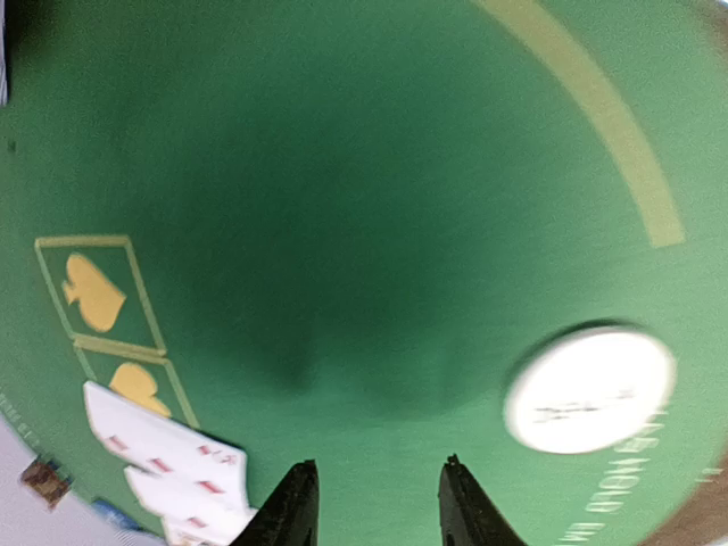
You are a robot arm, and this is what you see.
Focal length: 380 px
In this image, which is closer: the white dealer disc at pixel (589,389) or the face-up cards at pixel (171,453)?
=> white dealer disc
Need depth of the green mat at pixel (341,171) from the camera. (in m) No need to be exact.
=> 0.08
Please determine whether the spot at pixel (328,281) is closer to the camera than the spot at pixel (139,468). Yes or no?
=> yes
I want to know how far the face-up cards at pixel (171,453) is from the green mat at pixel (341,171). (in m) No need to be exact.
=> 0.15
